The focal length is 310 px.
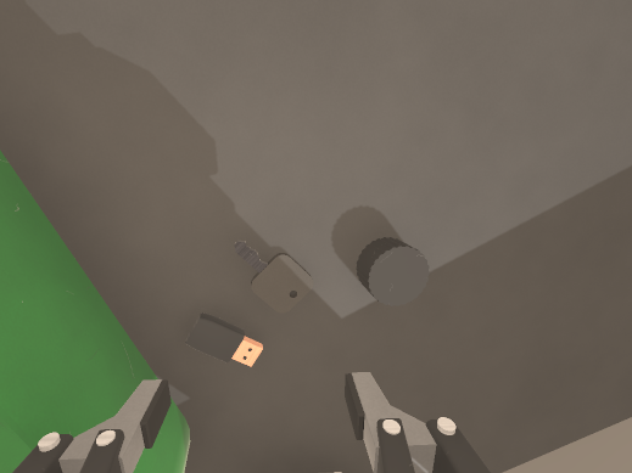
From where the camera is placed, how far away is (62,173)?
0.119m

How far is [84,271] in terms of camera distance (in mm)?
129

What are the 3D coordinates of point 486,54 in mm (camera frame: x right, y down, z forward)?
(73, -80, 150)

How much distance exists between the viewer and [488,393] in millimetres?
202

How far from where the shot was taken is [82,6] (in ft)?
0.358

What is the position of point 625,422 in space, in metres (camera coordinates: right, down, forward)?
(0.214, 0.134, 0.240)

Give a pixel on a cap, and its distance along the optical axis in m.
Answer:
[392, 271], 0.147 m

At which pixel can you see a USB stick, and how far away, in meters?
[223,341], 0.144 meters

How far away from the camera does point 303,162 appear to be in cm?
14.2

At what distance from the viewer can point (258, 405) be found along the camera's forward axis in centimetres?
16.7

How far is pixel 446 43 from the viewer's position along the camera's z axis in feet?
0.474

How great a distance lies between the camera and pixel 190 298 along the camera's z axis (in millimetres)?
144
